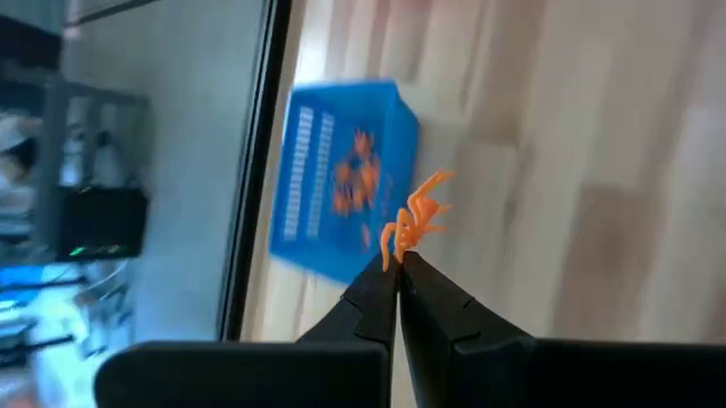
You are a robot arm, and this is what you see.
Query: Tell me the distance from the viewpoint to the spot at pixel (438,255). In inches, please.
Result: 11.4 inches
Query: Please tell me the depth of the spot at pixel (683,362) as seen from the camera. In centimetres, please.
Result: 3.5 centimetres
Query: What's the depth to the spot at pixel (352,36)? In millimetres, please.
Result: 353 millimetres
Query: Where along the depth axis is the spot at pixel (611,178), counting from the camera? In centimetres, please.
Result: 22.1 centimetres
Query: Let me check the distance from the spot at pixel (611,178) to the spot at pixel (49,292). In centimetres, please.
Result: 426.0 centimetres
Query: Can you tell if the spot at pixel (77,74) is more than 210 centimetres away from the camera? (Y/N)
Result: Y
